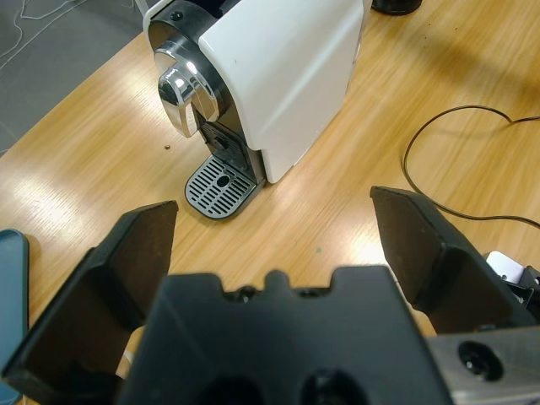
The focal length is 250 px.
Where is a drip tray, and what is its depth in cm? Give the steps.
Location: (218, 189)
Edges: (193, 173), (240, 206)
Size in the image = √((240 − 193)² + (206 − 173)²) = 57 px
Actual size ≈ 8.2 cm
Depth = focal length × actual size / size in the image = 250 × 8.2 / 57 = 36.0 cm
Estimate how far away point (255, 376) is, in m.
0.042
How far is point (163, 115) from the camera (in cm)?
41.7
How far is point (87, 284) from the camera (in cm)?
7.0
